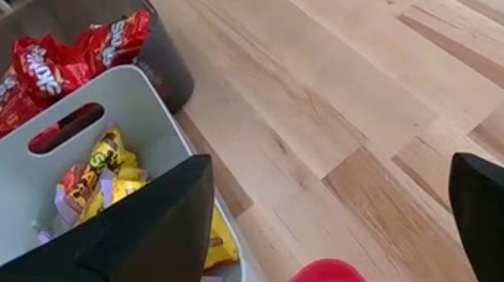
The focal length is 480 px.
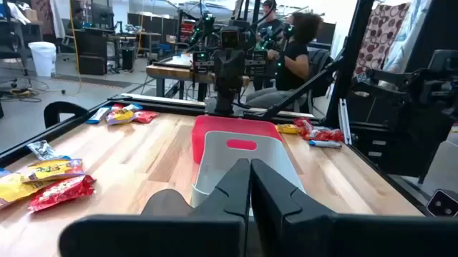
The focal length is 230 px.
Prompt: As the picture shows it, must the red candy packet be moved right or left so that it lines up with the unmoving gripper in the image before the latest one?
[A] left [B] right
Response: B

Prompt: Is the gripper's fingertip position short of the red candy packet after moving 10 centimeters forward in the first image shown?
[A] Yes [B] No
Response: A

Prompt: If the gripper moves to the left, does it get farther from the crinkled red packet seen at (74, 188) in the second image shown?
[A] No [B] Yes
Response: A

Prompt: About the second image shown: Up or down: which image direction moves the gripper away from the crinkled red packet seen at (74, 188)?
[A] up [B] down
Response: A

